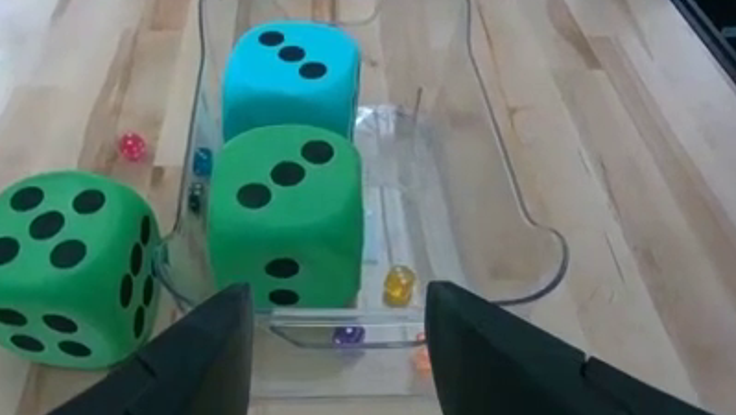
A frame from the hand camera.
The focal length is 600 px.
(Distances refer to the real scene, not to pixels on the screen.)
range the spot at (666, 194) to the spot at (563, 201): 7.1 cm
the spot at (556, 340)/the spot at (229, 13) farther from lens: the spot at (229, 13)
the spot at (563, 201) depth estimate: 41.4 cm
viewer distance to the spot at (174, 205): 38.7 cm
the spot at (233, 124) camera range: 35.7 cm
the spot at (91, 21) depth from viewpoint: 52.4 cm
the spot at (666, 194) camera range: 42.5 cm
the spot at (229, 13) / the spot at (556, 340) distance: 52.2 cm
